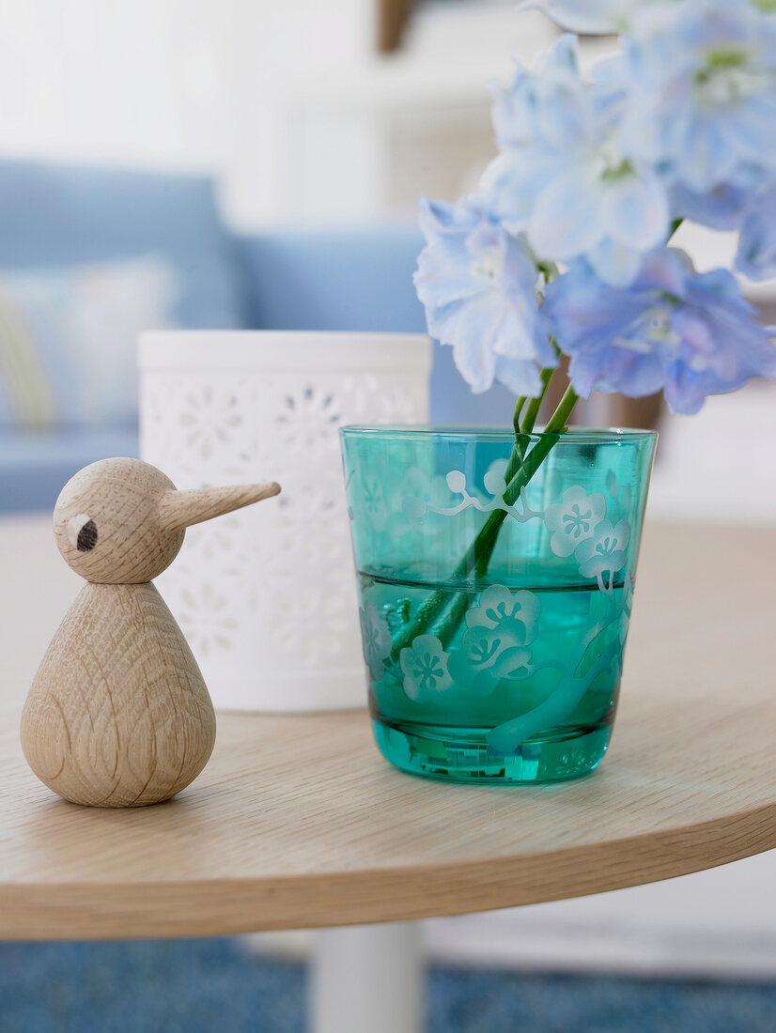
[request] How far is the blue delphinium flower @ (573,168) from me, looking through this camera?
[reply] 16.6 in
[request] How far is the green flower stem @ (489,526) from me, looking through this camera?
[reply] 19.3 in
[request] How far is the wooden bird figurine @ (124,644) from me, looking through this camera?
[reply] 19.0 in
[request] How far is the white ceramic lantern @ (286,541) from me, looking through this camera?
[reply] 23.6 in
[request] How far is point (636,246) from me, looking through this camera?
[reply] 16.2 in
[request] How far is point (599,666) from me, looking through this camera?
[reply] 20.1 in
